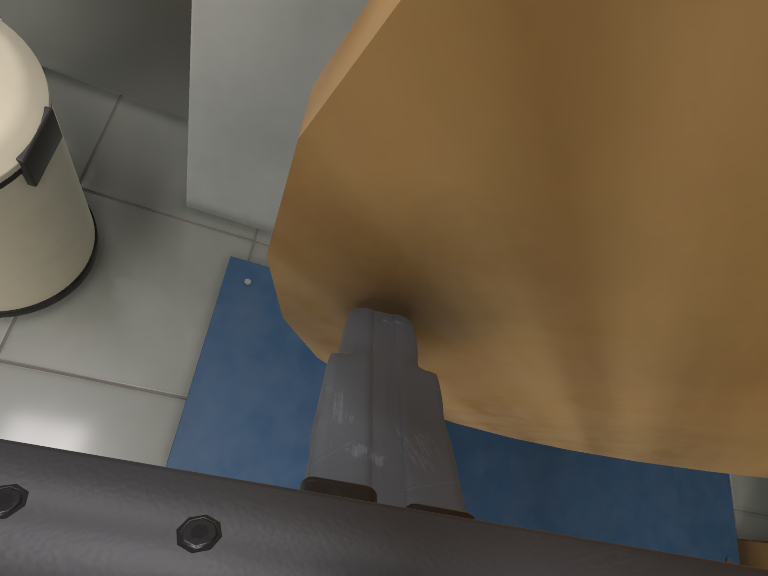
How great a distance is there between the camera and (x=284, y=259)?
124 mm

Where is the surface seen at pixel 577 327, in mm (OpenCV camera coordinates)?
(54, 11, 137)

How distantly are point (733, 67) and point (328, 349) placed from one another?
164 millimetres

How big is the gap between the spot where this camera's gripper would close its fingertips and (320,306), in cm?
2.0

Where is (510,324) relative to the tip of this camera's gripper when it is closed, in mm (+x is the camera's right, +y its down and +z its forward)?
(40, -5, -10)

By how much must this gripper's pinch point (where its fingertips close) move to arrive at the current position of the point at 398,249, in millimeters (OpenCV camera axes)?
(6, -25, -42)

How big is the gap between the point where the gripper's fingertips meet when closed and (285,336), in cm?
71.9

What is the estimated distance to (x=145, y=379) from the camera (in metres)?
0.77

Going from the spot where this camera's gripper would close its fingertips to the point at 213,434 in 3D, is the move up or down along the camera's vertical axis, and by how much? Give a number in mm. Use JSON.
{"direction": "down", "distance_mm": 212}

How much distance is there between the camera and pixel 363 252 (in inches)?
4.49

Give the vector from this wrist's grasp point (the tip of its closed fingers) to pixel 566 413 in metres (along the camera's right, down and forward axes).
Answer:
(0.094, 0.047, 0.091)

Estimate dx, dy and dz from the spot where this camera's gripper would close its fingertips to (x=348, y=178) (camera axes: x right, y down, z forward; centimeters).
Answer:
(-0.4, -3.6, -6.4)

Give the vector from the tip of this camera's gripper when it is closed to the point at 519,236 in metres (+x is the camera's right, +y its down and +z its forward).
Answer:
(0.030, -0.026, -0.055)

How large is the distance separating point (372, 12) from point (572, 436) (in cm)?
29.3

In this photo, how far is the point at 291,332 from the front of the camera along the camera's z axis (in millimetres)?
854

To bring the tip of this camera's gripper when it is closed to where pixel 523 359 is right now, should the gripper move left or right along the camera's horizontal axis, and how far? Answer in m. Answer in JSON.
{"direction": "right", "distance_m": 0.052}

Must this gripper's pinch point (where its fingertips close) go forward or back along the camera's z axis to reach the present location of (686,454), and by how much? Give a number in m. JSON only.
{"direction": "forward", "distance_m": 0.147}

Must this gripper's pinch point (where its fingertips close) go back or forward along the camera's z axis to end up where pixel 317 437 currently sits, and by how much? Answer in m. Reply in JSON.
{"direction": "back", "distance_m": 0.061}

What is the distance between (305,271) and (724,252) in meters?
0.09

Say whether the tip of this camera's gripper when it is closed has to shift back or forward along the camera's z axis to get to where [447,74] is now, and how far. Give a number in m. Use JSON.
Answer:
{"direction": "back", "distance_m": 0.088}
